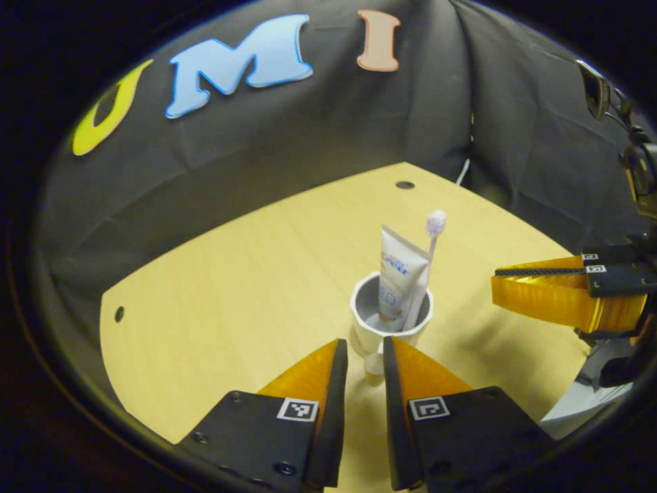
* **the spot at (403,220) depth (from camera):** 0.462 m
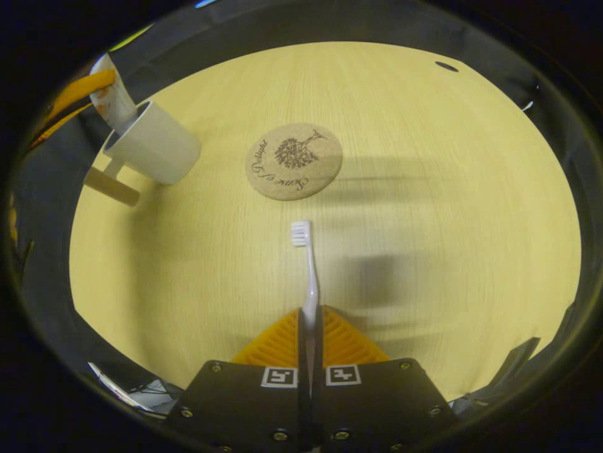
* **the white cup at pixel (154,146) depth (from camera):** 0.155 m
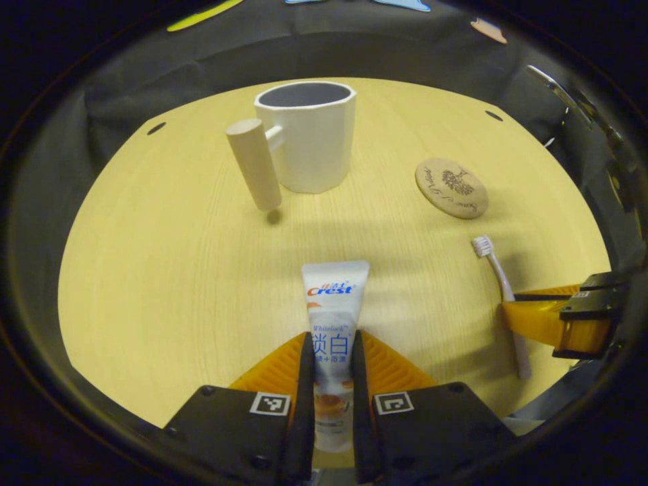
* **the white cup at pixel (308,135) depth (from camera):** 0.140 m
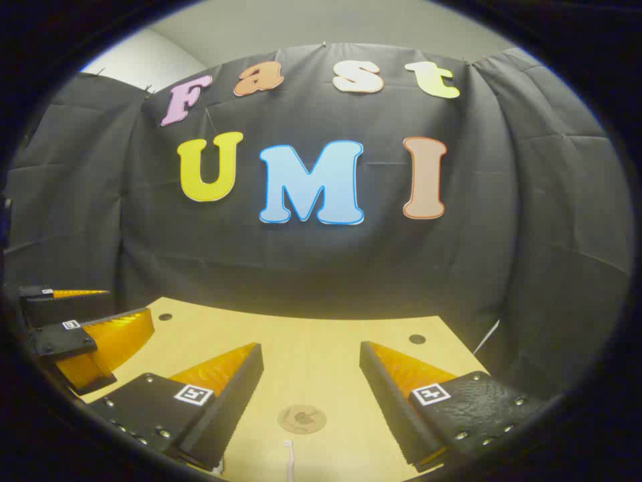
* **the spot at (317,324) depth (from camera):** 0.613 m
